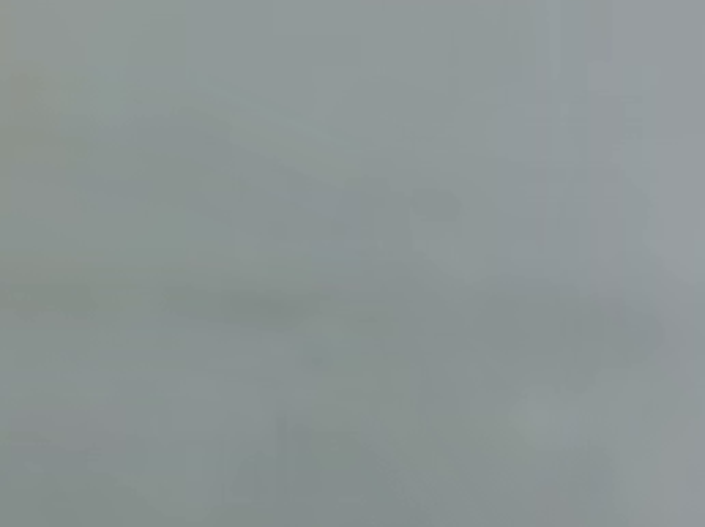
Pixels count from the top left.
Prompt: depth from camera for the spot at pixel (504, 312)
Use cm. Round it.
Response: 55 cm

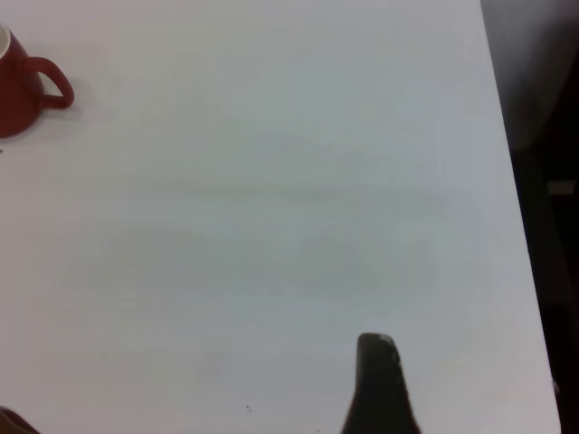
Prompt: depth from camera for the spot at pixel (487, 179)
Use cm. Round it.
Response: 56 cm

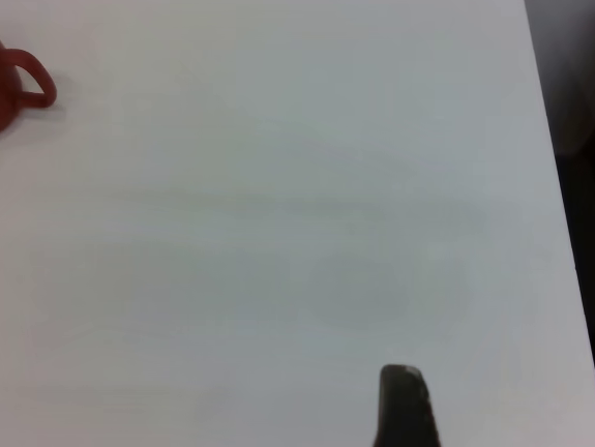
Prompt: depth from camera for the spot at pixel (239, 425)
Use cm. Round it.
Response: 45 cm

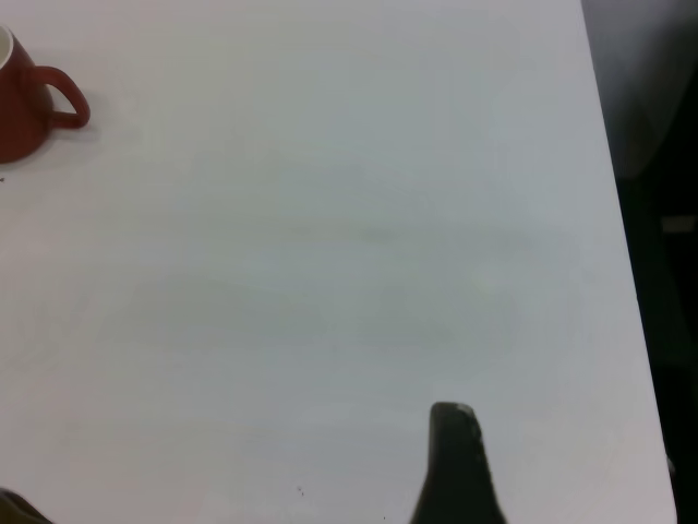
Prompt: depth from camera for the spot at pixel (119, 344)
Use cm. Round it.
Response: 49 cm

